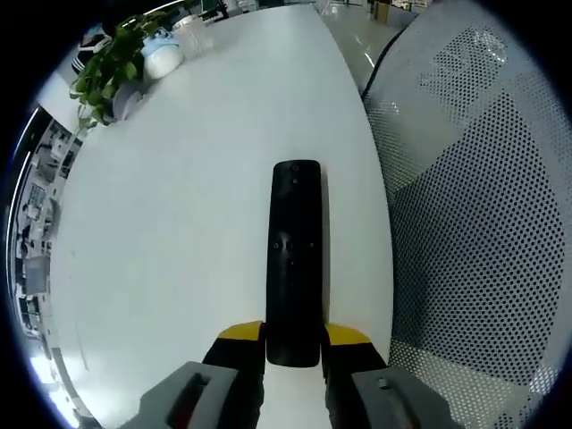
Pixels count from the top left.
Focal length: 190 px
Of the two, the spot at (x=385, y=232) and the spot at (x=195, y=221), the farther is the spot at (x=195, y=221).
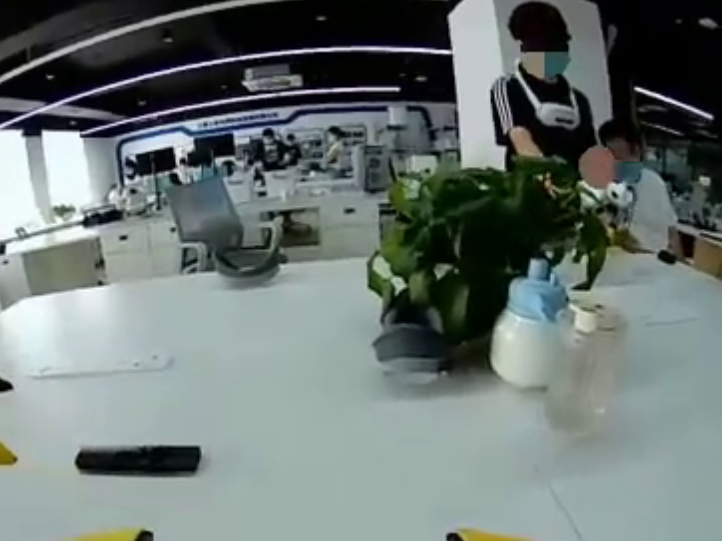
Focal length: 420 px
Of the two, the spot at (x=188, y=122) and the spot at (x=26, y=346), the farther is the spot at (x=188, y=122).
